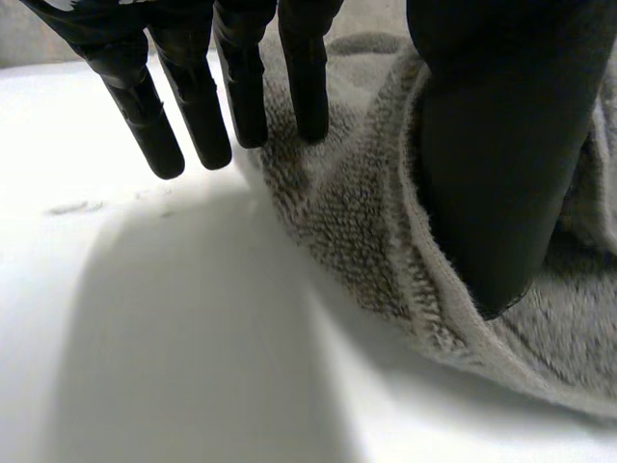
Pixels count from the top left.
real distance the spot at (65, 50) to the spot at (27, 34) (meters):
0.052
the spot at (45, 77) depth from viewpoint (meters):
0.524
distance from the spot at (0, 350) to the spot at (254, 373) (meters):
0.148
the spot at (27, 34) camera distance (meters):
0.599
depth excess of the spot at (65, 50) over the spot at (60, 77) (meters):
0.098
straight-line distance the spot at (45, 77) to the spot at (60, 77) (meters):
0.021
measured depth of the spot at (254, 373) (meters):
0.210
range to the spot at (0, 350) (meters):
0.215
